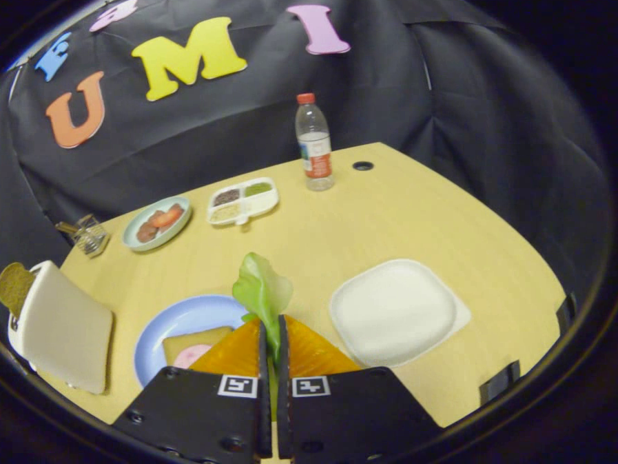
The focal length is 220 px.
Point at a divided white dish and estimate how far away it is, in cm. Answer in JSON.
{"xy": [242, 200], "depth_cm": 48.0}
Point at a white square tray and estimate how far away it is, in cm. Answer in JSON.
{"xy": [394, 311], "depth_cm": 21.0}
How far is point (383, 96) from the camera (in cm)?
64.6
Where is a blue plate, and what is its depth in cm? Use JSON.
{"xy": [180, 326], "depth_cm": 24.0}
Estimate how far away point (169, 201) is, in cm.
55.6
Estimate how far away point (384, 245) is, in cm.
31.0
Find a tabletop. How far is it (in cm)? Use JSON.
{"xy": [387, 223], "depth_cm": 34.8}
